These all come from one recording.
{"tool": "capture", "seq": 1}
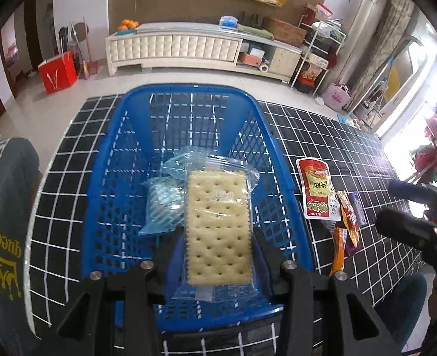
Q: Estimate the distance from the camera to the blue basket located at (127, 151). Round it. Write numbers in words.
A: twenty centimetres
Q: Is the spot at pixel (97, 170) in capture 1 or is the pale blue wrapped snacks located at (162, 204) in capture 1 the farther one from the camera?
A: the pale blue wrapped snacks located at (162, 204) in capture 1
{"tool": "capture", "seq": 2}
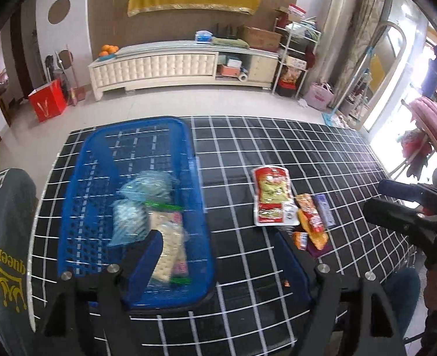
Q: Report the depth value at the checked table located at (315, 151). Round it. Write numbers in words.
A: forty-seven centimetres
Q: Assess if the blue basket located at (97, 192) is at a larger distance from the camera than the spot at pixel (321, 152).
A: no
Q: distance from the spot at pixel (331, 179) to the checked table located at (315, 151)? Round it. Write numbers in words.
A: ten centimetres
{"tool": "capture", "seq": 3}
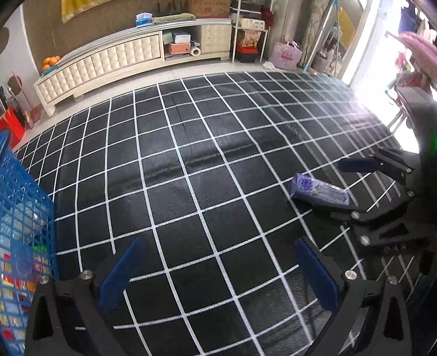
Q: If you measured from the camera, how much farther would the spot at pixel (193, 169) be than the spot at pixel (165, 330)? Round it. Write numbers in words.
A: ten centimetres
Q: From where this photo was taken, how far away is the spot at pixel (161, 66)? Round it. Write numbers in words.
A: one hundred twenty-one centimetres
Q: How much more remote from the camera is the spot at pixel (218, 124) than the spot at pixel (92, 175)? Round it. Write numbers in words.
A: six centimetres
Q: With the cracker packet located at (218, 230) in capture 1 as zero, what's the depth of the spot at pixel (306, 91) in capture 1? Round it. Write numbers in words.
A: one hundred forty-one centimetres
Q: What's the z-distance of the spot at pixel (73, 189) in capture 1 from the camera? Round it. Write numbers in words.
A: twenty-three centimetres
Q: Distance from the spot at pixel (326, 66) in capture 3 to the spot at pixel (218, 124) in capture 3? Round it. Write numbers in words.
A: two hundred fifteen centimetres
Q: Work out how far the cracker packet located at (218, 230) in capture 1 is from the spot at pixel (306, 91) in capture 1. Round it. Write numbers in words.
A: one hundred ninety-two centimetres
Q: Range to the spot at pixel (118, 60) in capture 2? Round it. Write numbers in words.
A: one hundred seven centimetres
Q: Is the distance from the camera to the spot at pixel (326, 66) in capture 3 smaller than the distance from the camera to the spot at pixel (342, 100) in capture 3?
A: no
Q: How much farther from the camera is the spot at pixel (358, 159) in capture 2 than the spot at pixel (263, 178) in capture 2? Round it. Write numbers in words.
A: thirteen centimetres
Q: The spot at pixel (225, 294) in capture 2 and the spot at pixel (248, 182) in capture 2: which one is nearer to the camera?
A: the spot at pixel (225, 294) in capture 2
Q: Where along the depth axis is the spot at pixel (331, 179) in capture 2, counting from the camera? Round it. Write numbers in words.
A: forty-one centimetres
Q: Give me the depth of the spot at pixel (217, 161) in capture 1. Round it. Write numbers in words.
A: thirteen centimetres
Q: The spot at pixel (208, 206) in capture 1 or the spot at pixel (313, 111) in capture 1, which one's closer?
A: the spot at pixel (208, 206) in capture 1
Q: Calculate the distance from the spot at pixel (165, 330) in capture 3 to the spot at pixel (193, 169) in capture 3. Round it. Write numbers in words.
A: eighteen centimetres
